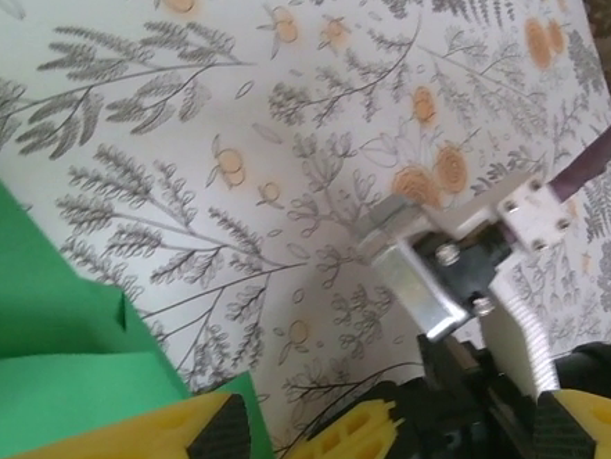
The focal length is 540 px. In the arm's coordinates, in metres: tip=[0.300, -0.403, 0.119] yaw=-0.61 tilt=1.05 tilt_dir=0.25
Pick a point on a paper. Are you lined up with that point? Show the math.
Paper: at (17, 327)
Where the gripper would land if lowered straight down: (145, 396)
Gap right in the image ≈ -0.035 m
Gap up in the image ≈ 0.018 m
Image right, in the arm's axes = (cos(yaw), sin(yaw)) = (cos(-0.61), sin(-0.61)) = (0.820, -0.573)
Image up, in the arm's axes = (-sin(yaw), cos(yaw)) = (0.573, 0.820)
Move = gap right * image right + gap up * image up = -0.035 * (0.820, -0.573) + 0.018 * (0.573, 0.820) = (-0.018, 0.035) m
Goal = tip + move = (0.300, -0.403) + (-0.018, 0.035) = (0.282, -0.368) m
Distance to move = sqrt((-0.018)^2 + 0.035^2) = 0.039 m
Lined up (within 0.02 m)? 0.039 >= 0.02, so no
